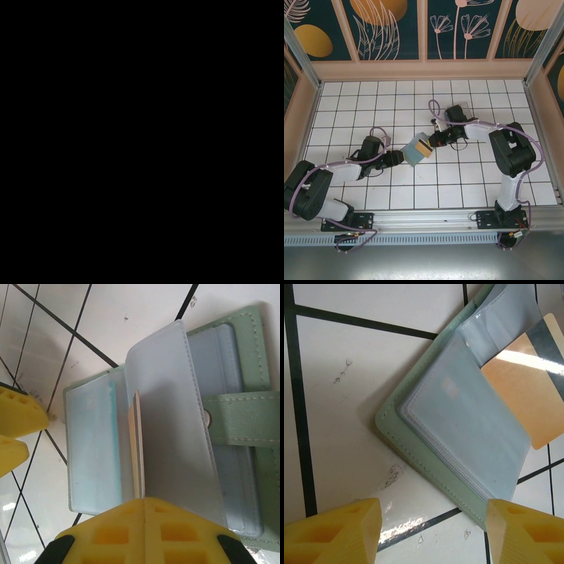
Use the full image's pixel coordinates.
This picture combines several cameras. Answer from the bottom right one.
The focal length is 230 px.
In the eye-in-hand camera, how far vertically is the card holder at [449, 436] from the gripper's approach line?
up 1.5 cm
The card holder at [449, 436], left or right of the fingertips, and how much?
right 0.8 cm
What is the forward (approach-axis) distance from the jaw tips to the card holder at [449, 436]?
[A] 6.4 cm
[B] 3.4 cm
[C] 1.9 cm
B
